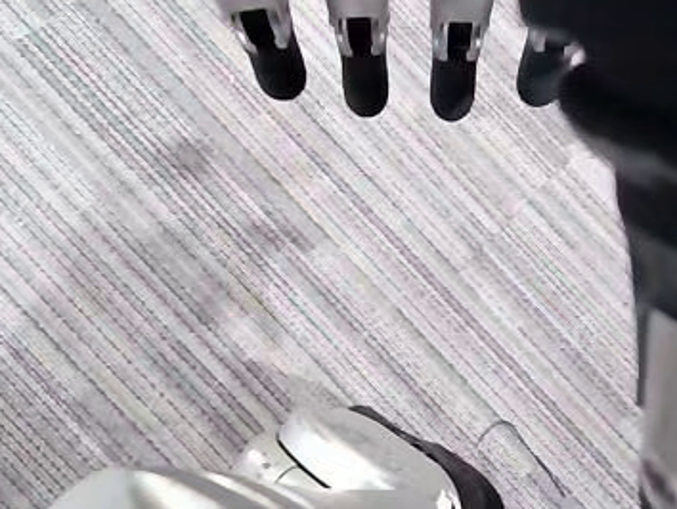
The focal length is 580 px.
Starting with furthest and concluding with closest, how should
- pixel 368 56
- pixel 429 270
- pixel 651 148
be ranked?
pixel 429 270
pixel 368 56
pixel 651 148

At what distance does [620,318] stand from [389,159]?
12.36 inches

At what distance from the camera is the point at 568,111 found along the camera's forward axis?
6.6 cm

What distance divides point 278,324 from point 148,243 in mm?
145

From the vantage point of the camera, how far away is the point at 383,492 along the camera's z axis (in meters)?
0.215

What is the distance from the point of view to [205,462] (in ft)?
1.832

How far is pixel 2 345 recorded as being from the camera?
56.7 cm

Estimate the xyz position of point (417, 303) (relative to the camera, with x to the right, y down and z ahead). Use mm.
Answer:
(84, 51, 599)

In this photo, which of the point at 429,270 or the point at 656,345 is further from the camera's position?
the point at 429,270

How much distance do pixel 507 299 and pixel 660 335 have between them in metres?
0.555

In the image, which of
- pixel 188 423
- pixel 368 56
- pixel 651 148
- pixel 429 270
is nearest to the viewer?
pixel 651 148

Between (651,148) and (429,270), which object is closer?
(651,148)

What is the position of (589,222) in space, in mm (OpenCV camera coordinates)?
(289, -37, 630)

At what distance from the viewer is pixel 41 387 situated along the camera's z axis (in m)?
0.562

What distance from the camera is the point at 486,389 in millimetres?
588

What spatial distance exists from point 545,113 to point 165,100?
41.7 cm

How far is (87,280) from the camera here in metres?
0.582

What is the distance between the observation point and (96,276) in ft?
1.912

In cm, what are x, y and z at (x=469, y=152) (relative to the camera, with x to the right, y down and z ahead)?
(14.8, -11.6, 63.4)

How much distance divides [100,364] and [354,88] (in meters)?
0.461

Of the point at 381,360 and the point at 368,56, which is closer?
the point at 368,56

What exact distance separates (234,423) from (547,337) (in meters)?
0.330

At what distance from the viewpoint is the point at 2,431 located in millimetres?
554
